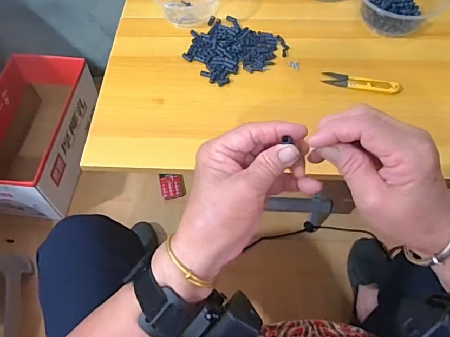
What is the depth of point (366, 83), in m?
0.55
